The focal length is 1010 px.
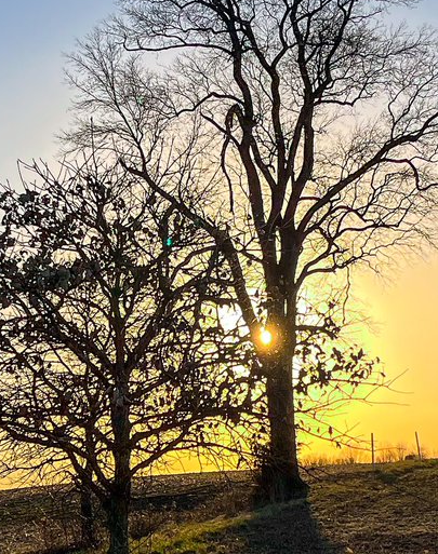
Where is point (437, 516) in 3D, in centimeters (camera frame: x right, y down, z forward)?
(369, 407, 1741)

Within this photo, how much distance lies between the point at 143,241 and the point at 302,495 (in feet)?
46.8

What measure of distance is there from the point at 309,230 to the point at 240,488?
5.68 metres

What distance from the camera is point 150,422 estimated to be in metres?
7.04

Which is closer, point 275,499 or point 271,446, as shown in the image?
point 271,446

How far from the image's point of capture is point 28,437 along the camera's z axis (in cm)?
687

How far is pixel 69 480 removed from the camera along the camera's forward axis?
7.33 m

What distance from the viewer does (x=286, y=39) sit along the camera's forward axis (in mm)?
21528

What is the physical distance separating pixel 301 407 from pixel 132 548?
28.3ft

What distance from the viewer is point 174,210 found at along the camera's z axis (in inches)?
284

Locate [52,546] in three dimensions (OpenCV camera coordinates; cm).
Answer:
(-261, 423, 1567)

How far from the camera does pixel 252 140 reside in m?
21.5

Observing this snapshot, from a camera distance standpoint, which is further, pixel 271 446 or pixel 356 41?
pixel 356 41

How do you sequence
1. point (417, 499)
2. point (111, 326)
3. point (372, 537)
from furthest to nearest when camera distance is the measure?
point (417, 499) → point (372, 537) → point (111, 326)

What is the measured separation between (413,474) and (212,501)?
4.74m

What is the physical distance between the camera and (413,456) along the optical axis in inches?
1212

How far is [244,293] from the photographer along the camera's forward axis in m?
7.15

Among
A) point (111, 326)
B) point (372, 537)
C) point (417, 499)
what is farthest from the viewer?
point (417, 499)

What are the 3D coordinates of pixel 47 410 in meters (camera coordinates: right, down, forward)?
(-1.17, 0.91, 6.79)

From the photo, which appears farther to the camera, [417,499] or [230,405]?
[417,499]

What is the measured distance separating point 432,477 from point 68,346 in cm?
1667

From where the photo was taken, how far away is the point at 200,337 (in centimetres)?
688

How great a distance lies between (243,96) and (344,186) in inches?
113
